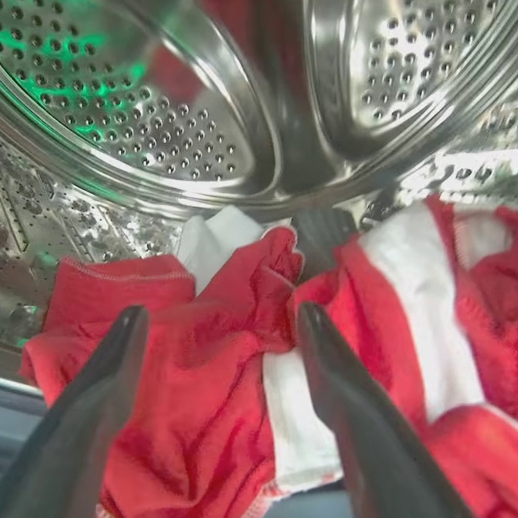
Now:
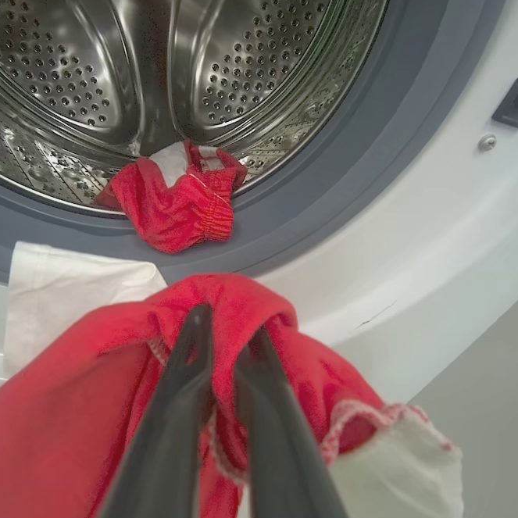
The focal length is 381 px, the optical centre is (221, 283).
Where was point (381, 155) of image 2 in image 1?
out of view
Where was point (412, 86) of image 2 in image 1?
out of view
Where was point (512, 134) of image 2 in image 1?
out of view
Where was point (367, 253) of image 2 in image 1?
out of view
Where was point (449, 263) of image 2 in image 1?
out of view
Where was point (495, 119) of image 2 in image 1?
out of view
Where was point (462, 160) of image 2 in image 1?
out of view
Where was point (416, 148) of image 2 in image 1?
out of view
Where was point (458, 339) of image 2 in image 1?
out of view
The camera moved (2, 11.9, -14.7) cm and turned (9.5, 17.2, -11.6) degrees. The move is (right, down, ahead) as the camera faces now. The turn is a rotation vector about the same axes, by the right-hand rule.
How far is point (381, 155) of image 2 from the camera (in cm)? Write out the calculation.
Match in image 1: out of view, so can't triangulate
Estimated depth ≈ 20.3 cm
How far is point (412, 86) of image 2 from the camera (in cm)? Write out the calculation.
Match in image 1: out of view, so can't triangulate
Estimated depth ≈ 18.0 cm
